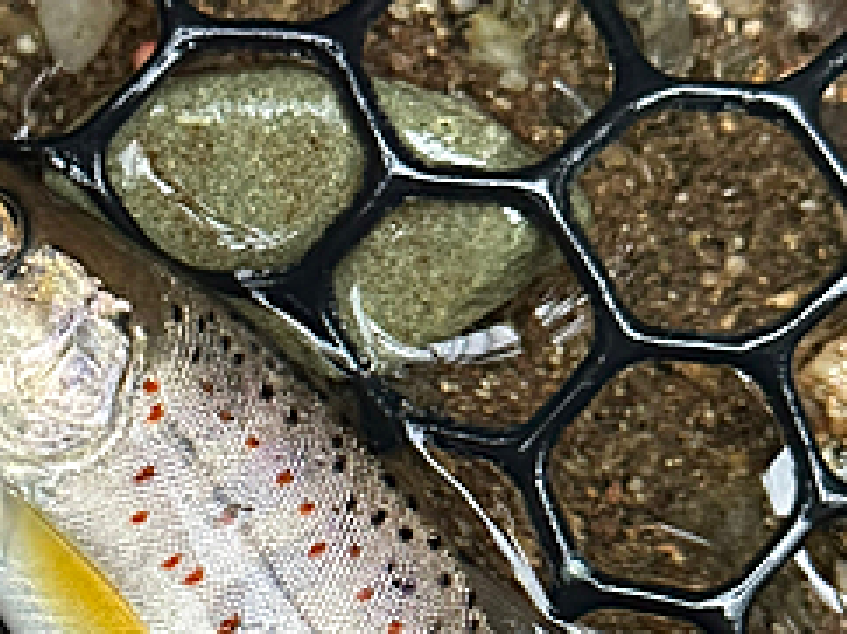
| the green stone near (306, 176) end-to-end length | 6 centimetres |
